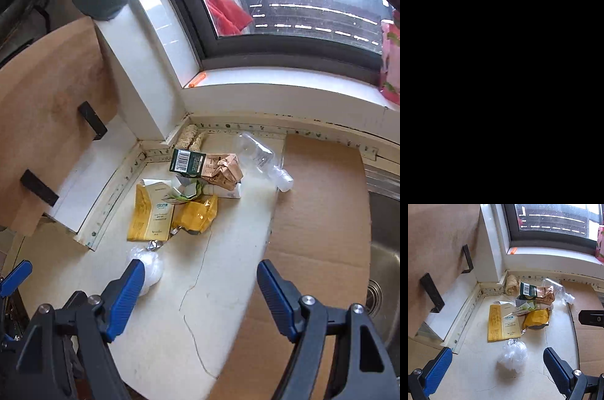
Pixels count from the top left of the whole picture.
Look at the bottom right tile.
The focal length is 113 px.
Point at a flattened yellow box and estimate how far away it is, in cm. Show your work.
Position in the image: (502, 323)
Edge pixels: (498, 301), (504, 340)
Span in the image = √((504 - 498)² + (340 - 301)²) = 39 px
Real span ≈ 10.7 cm
Distance from the camera = focal length × real span / span in the image = 113 × 10.7 / 39 = 31.0 cm
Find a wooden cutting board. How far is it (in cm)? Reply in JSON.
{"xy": [411, 255], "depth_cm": 9.9}
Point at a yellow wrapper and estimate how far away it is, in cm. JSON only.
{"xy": [537, 318], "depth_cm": 26.8}
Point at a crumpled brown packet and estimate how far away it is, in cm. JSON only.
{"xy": [547, 295], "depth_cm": 29.2}
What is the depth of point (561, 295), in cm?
32.2
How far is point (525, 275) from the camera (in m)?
0.44
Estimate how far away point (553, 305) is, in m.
0.33
